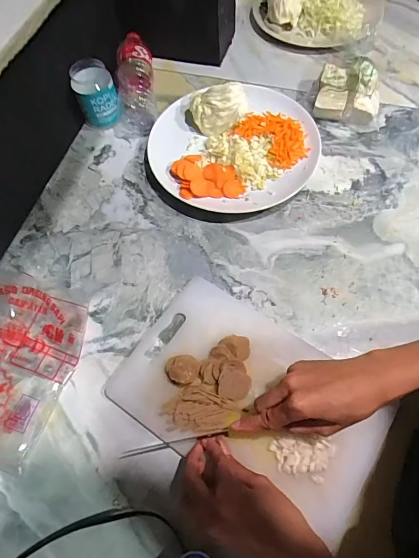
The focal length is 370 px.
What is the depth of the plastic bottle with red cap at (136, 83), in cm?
63.6
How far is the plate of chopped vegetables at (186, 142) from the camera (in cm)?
57.2
